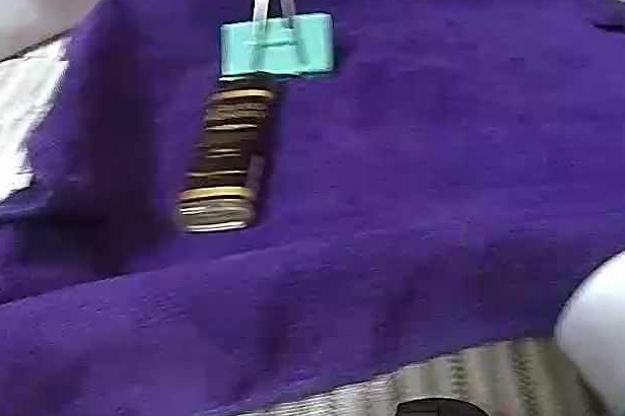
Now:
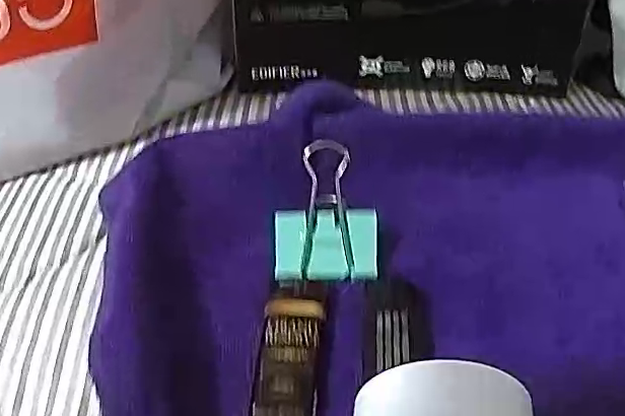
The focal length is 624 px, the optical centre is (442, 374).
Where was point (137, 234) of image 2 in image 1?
[87, 53]
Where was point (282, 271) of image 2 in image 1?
[230, 71]
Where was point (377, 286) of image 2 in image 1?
[330, 81]
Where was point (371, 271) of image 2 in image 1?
[324, 68]
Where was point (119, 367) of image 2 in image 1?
[51, 138]
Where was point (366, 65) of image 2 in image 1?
out of view
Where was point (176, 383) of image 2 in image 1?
[111, 161]
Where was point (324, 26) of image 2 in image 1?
out of view
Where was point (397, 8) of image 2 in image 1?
out of view
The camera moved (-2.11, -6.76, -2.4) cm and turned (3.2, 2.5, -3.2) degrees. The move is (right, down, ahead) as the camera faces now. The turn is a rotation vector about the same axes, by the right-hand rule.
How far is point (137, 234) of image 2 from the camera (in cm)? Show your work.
Match in image 1: (87, 53)
Lens distortion: too large to triangulate
Depth by eye ≈ 21.4 cm
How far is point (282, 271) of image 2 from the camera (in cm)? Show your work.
Match in image 1: (230, 71)
Lens distortion: too large to triangulate
Depth by eye ≈ 24.0 cm
